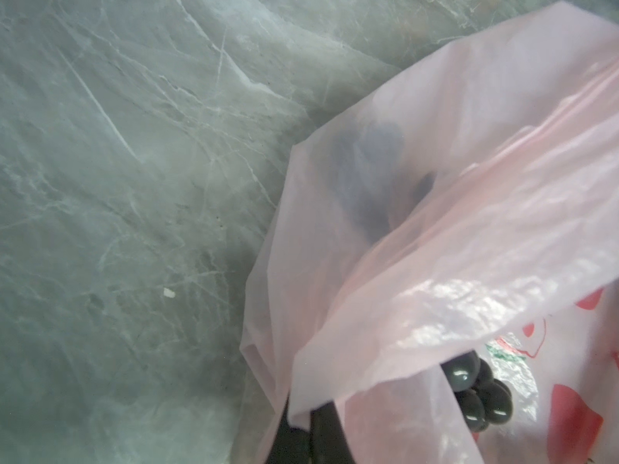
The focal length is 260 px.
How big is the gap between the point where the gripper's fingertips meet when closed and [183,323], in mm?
72

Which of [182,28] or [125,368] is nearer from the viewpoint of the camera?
[125,368]

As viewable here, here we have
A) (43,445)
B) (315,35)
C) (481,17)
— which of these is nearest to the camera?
(43,445)

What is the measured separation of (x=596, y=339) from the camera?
7.11 inches

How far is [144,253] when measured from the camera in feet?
0.425

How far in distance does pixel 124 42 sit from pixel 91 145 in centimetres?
5.9

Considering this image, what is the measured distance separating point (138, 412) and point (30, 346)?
52 millimetres

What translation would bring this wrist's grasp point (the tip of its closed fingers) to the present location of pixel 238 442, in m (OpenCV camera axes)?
(-0.035, 0.044, 0.032)

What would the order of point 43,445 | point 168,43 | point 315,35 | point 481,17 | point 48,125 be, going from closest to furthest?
point 43,445, point 48,125, point 168,43, point 315,35, point 481,17

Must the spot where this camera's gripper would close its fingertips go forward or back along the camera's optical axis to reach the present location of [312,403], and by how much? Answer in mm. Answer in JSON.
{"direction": "back", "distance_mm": 20}

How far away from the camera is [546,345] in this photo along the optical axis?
178mm

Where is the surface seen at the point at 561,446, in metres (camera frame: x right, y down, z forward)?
(0.165, 0.131, 0.165)

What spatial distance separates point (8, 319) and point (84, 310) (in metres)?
0.027

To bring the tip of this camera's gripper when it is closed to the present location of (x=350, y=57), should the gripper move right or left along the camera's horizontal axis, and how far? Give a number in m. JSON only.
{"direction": "right", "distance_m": 0.029}

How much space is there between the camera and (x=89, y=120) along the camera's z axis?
13.4 centimetres

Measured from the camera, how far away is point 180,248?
0.134 meters

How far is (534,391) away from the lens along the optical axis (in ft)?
0.567

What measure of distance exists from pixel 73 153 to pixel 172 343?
0.329 feet

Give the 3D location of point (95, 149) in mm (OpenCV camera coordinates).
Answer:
(-107, -39, 132)

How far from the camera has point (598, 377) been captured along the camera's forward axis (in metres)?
0.175

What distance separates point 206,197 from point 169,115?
0.158ft

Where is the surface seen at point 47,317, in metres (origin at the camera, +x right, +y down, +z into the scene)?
(-0.115, 0.035, 0.115)

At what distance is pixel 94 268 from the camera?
0.123 meters

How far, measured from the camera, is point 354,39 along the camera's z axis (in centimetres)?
18.8

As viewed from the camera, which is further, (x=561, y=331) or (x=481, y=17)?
(x=481, y=17)

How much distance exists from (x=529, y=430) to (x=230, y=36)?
0.304 meters

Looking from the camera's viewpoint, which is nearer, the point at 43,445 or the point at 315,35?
the point at 43,445
